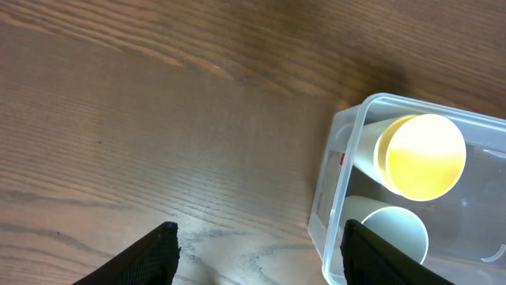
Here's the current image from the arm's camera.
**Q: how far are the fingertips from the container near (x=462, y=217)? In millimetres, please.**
387

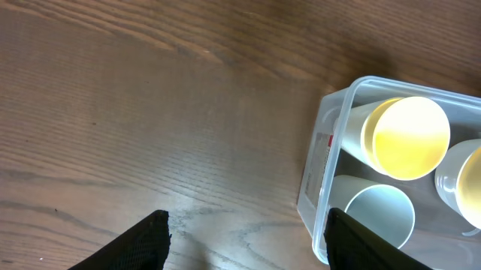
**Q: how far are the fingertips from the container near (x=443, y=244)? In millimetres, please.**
413

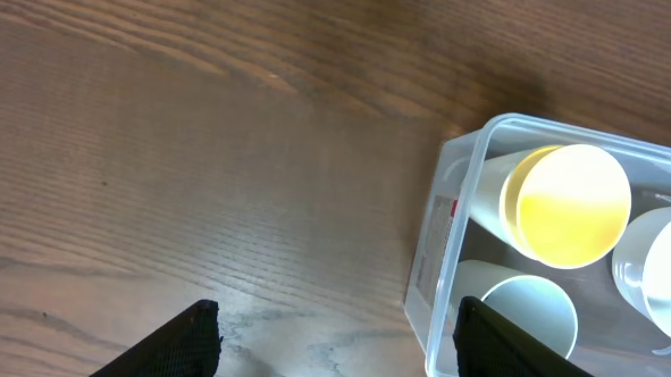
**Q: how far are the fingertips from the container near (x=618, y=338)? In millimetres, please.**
395

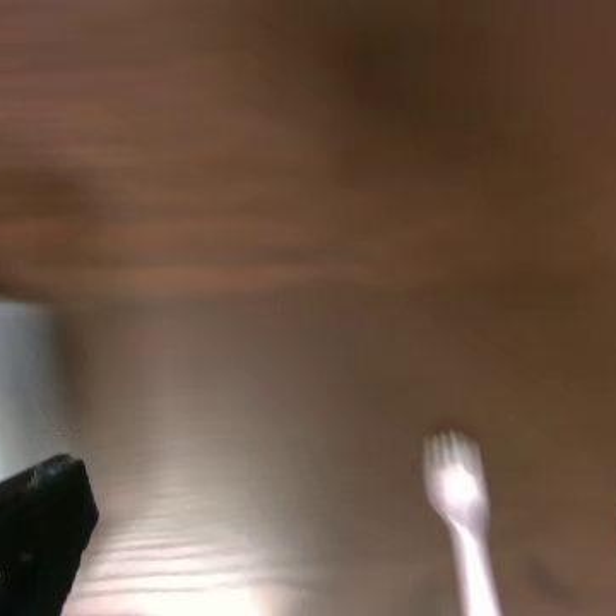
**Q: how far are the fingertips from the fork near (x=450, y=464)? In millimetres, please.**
252

